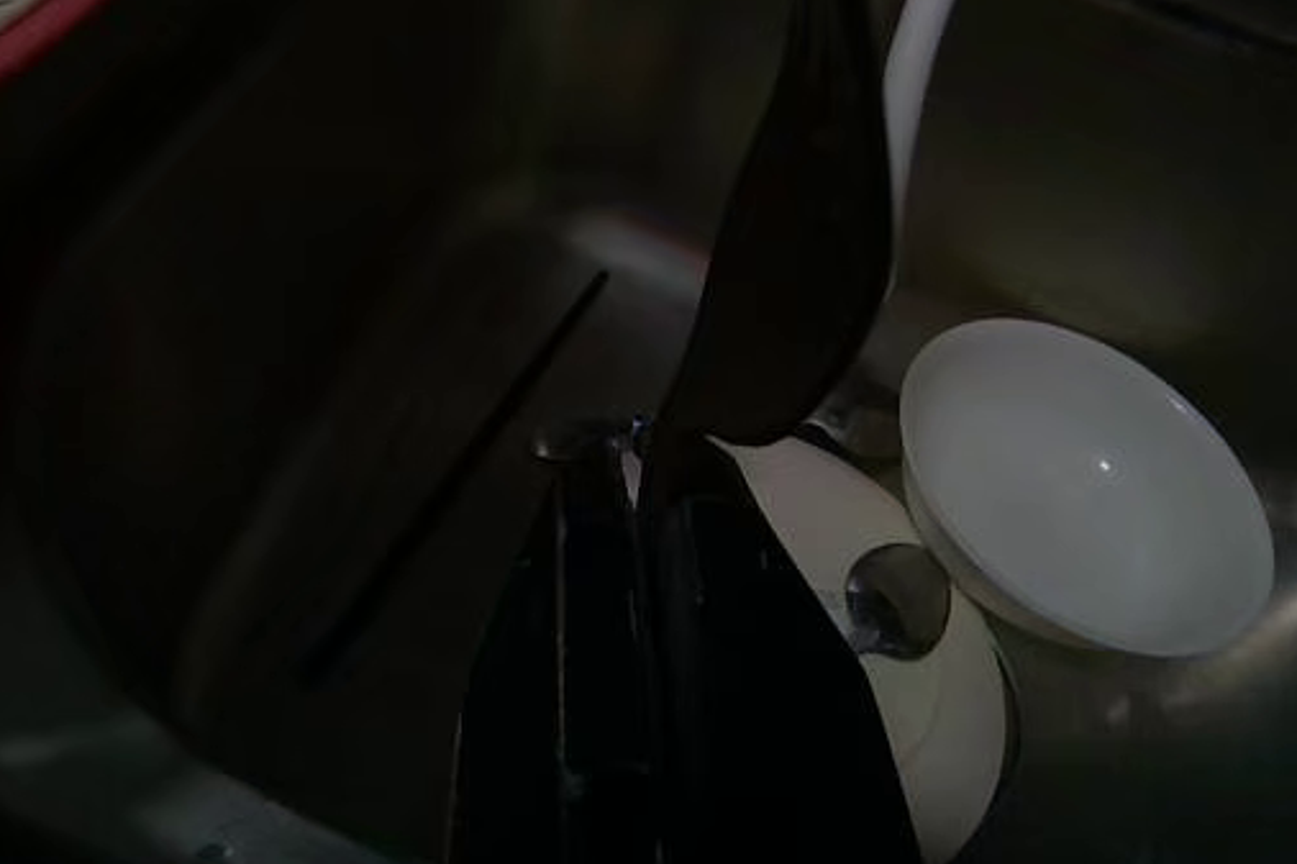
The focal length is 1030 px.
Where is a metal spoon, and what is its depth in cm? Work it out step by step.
Position in the image: (895, 585)
Edge pixels: (898, 544), (898, 660)
Size in the image = 660 - 544 = 116 px
Physical size: about 4.0 cm
Distance from the camera = focal length * physical size / size in the image = 1030 * 4.0 / 116 = 35.5 cm
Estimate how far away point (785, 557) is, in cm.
8.4
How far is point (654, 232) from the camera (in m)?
0.43
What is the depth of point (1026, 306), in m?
0.41
